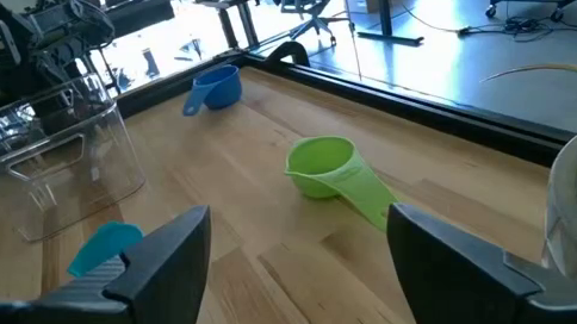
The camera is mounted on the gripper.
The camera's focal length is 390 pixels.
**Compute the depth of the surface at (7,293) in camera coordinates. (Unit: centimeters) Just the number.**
35.2

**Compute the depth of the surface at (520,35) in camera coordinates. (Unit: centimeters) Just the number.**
288.0

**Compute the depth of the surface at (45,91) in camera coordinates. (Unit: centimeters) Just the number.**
50.5

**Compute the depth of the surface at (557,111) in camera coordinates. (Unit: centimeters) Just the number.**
197.5

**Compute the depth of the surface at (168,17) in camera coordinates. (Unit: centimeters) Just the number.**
111.1

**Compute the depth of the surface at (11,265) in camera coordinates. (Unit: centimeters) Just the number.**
39.0

